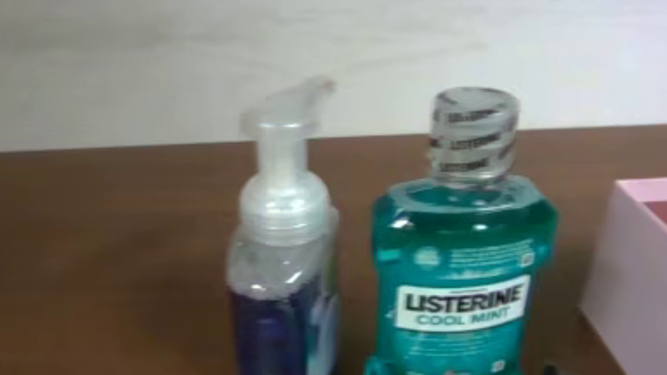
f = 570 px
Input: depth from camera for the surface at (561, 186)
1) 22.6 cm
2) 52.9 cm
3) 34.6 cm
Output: 2
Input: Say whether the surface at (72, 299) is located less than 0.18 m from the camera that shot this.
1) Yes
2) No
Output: 2
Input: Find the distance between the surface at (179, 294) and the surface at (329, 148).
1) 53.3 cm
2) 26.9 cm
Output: 2
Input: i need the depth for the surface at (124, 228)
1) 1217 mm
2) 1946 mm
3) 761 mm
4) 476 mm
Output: 4
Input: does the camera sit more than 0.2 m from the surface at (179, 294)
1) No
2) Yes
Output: 2
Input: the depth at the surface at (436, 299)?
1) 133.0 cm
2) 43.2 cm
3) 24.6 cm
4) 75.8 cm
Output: 3
